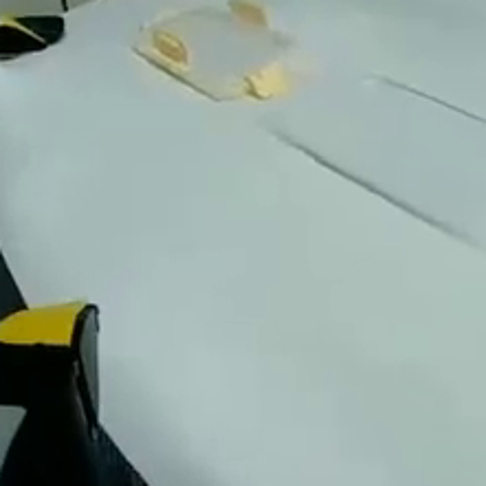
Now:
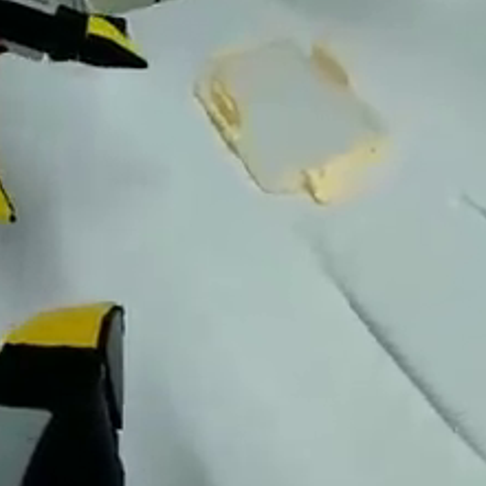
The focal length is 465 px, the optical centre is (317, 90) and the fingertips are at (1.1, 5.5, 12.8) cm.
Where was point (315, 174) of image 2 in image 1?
[255, 78]
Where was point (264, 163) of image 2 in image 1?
[211, 82]
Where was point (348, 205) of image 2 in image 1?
[289, 96]
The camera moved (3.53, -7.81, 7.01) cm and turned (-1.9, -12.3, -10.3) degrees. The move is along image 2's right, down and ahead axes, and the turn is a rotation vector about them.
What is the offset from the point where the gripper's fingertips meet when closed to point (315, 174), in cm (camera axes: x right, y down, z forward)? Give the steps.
Same point in image 1: (255, 78)
Lens distortion: small
Without the rotation = (255, 78) rotated by (1.9, 12.3, 10.3) degrees = (359, 61)
Shift in y = 61 - 174 = -113 px
Pixels from centre = 61 - 90 = -29 px
Depth = (focal length × move down - pixels from centre × move ahead) / shift = (465 × (-7.81) - (-29) × 7.01) / (-113) = (-3631.65 - (-203.29)) / (-113) = -3428.36 / (-113) = 30.3 cm
Right of the camera = (x - centre x) × depth / focal length = (315 - 317) × 30.3 / 465 = -0.1 cm
Down from the camera = (y - centre y) × depth / focal length = (174 - 90) × 30.3 / 465 = 5.5 cm
Offset = (right, down, depth) - fingertips = (-0.1, 5.5, 30.3) - (1.1, 5.5, 12.8) = (-1.2, 0.0, 17.5) cm
Is that point where the fingertips would close? no
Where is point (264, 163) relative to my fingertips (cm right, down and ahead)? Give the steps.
Same point in image 1: (211, 82)
Lens distortion: small
Without the rotation = (211, 82) rotated by (1.9, 12.3, 10.3) degrees = (316, 57)
Shift in y = 57 - 163 = -106 px
Pixels from centre = 57 - 90 = -33 px
Depth = (focal length × move down - pixels from centre × move ahead) / shift = (465 × (-7.81) - (-33) × 7.01) / (-106) = (-3631.65 - (-231.33)) / (-106) = -3400.32 / (-106) = 32.1 cm
Right of the camera ≈ -3.7 cm
Down from the camera ≈ 5.2 cm
Offset = (right, down, depth) - fingertips = (-3.7, 5.2, 32.1) - (1.1, 5.5, 12.8) = (-4.8, -0.3, 19.3) cm
Is that point where the fingertips would close? no
